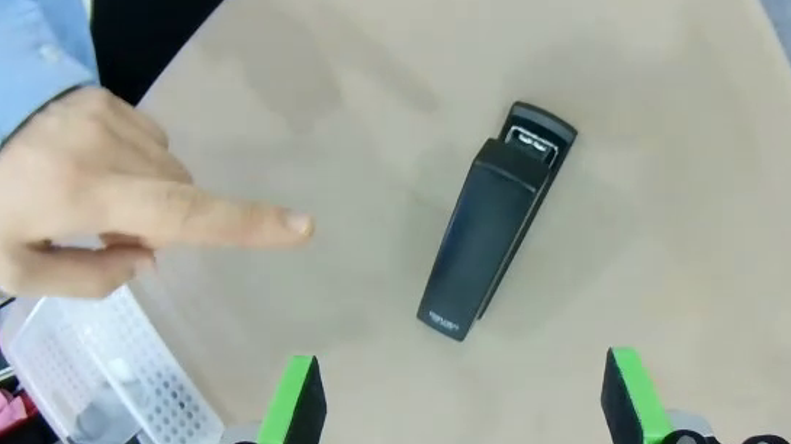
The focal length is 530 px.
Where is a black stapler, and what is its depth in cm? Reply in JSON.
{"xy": [515, 167], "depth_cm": 19.6}
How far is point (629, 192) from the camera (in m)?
0.24
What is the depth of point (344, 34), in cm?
25.5
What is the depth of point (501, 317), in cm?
29.0
